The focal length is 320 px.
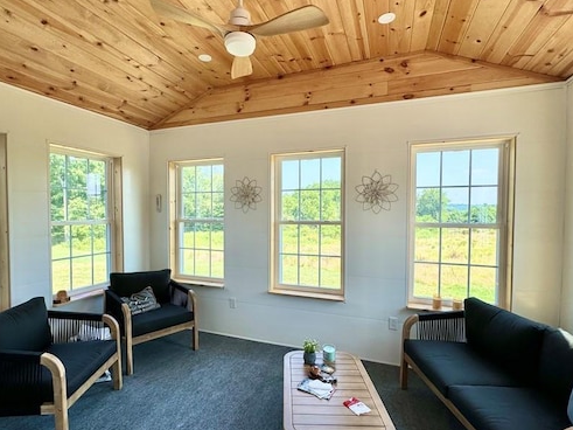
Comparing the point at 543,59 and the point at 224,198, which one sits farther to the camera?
the point at 224,198

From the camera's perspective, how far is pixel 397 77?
306 cm

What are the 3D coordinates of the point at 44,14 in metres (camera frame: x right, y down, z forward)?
(-1.64, -1.35, 2.12)

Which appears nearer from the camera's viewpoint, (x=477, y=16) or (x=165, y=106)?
(x=477, y=16)

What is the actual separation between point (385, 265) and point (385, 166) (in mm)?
966

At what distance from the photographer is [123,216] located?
3.76 m

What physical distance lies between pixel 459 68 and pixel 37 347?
4118 millimetres

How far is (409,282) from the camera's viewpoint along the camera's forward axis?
3072mm

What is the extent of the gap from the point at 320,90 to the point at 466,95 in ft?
4.37

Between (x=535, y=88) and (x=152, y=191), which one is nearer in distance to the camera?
(x=535, y=88)

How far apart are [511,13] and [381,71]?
3.72 feet

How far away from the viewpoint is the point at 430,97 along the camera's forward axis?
9.78 ft

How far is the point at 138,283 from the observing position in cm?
337

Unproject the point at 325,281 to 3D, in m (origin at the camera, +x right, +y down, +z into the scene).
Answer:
(0.41, 0.72, 3.43)

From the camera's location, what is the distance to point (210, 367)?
2.94 metres

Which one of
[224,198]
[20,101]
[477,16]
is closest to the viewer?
[477,16]

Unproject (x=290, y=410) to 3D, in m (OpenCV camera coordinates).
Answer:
(0.02, 1.11, 1.77)

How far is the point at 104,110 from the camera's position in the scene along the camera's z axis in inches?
135

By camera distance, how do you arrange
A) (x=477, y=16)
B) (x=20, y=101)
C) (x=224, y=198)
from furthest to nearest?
(x=224, y=198)
(x=20, y=101)
(x=477, y=16)

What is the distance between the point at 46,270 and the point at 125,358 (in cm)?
113

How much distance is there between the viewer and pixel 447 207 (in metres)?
3.06

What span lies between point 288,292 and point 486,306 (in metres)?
1.81

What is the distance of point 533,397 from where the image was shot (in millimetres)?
1844
